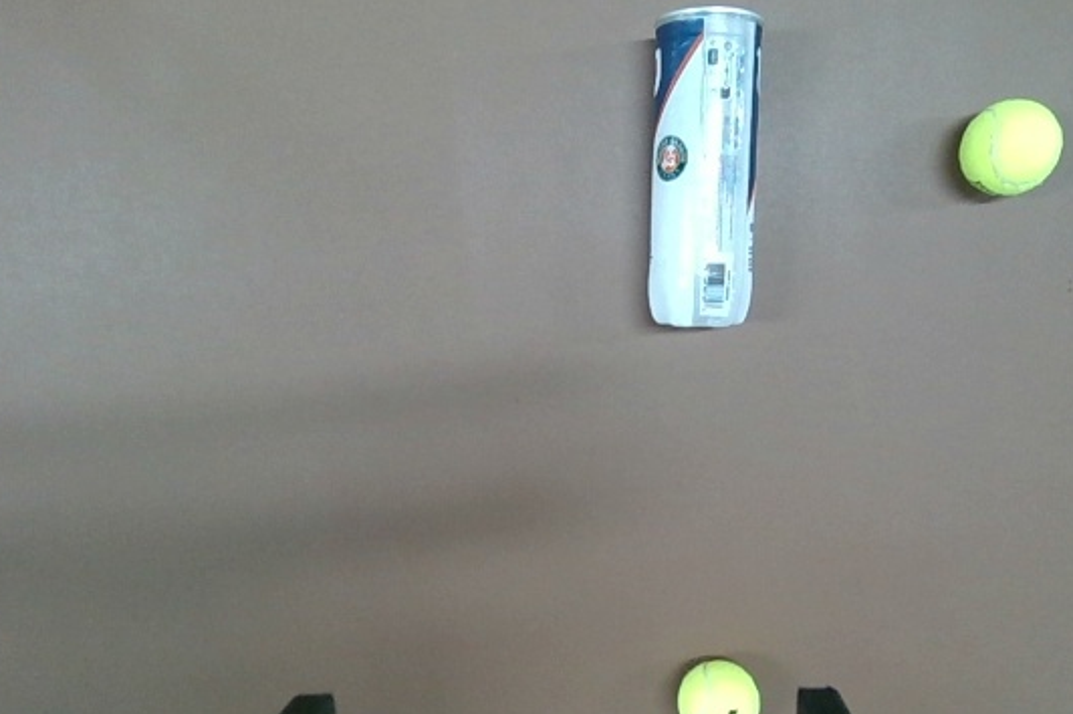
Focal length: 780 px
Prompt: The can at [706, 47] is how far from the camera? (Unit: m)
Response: 0.516 m

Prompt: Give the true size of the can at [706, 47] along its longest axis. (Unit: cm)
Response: 21.2 cm

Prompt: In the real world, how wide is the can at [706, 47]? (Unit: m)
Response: 0.072 m

